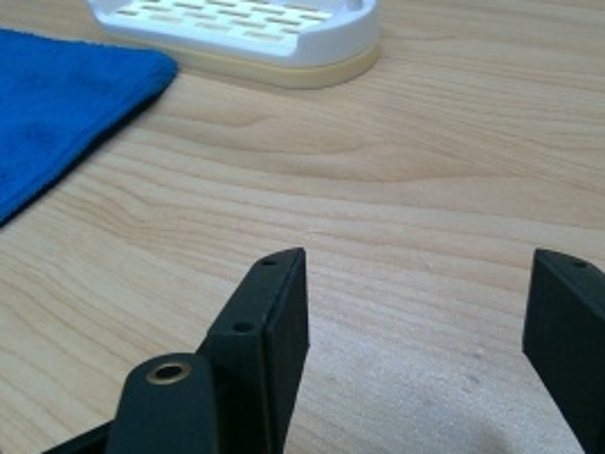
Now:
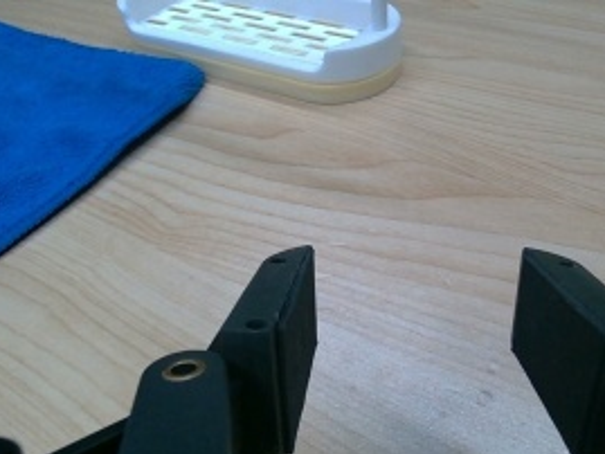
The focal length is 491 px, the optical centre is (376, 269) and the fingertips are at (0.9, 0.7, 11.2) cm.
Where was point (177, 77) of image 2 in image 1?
[148, 67]
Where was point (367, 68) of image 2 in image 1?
[343, 50]
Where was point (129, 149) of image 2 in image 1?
[98, 142]
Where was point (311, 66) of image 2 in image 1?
[285, 50]
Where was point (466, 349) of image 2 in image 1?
[451, 334]
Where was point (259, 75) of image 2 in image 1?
[233, 62]
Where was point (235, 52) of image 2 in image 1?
[207, 40]
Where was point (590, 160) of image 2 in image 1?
[576, 136]
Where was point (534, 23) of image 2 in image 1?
[514, 1]
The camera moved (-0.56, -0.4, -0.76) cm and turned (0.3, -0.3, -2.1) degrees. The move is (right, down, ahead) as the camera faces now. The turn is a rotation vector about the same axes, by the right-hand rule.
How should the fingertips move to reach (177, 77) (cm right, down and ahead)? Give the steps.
Match in image 1: (148, 67)
Lens distortion: small
Without the rotation = (148, 67) rotated by (-0.3, 0.3, 2.1) degrees = (159, 62)
Parallax in x = 159 − 177 = -18 px
Pixels from centre = 159 − 376 = -217 px
Depth = (focal length × move right − pixels from centre × move ahead) ÷ parallax = (491 × (-0.56) − (-217) × (-0.76)) ÷ (-18) = (-274.96 − 164.92) ÷ (-18) = -439.88 ÷ (-18) = 24.4 cm
Right of the camera ≈ -10.0 cm
Down from the camera ≈ -9.7 cm
Offset = (right, down, depth) − fingertips = (-10.0, -9.7, 24.4) − (0.9, 0.7, 11.2) = (-10.9, -10.4, 13.2) cm
Between the fingers? no
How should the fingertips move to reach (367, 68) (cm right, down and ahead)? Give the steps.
Match in image 1: (343, 50)
Lens distortion: small
Without the rotation = (343, 50) rotated by (-0.3, 0.3, 2.1) degrees = (354, 52)
Parallax in y = 52 − 68 = -16 px
Pixels from centre = 52 − 269 = -217 px
Depth = (focal length × move down − pixels from centre × move ahead) ÷ parallax = (491 × (-0.4) − (-217) × (-0.76)) ÷ (-16) = (-196.4 − 164.92) ÷ (-16) = -361.32 ÷ (-16) = 22.6 cm
Right of the camera = (x − centre x) × depth ÷ focal length = (367 − 376) × 22.6 ÷ 491 = -0.4 cm
Down from the camera = (y − centre y) × depth ÷ focal length = (68 − 269) × 22.6 ÷ 491 = -9.3 cm
Offset = (right, down, depth) − fingertips = (-0.4, -9.3, 22.6) − (0.9, 0.7, 11.2) = (-1.3, -10.0, 11.4) cm
Between the fingers? no
